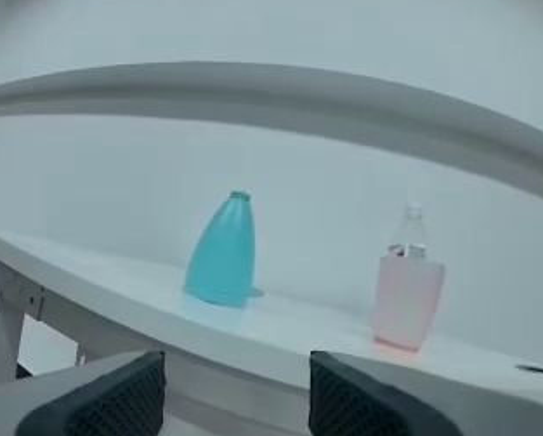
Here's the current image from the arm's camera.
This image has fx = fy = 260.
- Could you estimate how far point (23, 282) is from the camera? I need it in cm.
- roughly 21.7 cm
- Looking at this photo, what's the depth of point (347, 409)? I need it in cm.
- roughly 6.7 cm
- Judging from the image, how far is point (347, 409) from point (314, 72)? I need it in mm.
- roughly 934 mm
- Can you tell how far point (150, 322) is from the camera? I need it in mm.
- roughly 174 mm
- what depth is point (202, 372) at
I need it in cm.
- roughly 18.9 cm
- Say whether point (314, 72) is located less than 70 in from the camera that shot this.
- yep
